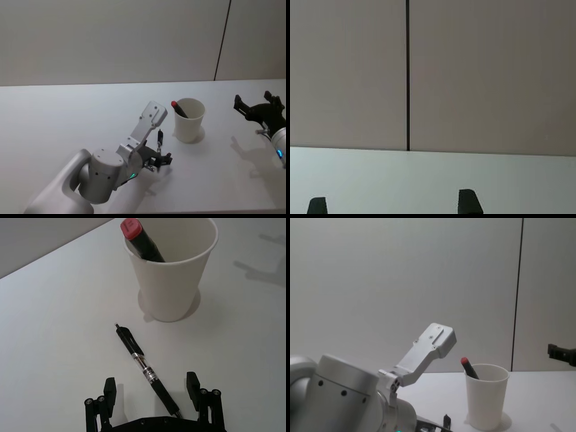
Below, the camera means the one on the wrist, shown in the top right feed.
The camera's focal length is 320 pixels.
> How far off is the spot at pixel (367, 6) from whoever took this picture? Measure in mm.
394 millimeters
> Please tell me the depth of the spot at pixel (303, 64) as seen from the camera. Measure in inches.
17 inches
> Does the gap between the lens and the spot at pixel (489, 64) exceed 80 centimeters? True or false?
false
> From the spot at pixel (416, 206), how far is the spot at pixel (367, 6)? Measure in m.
0.26 meters
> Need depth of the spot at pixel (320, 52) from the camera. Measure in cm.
42 centimeters
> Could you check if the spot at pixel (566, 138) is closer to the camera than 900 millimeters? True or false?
true
